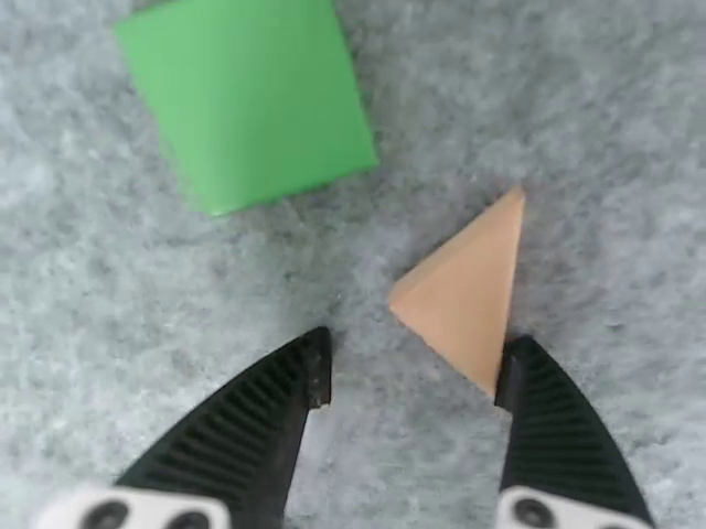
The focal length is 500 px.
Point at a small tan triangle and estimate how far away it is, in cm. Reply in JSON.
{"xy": [463, 292], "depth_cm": 10.5}
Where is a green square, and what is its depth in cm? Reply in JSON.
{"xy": [248, 98], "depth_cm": 8.7}
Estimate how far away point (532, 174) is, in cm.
10.0
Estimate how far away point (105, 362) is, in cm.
12.6
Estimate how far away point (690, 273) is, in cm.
10.9
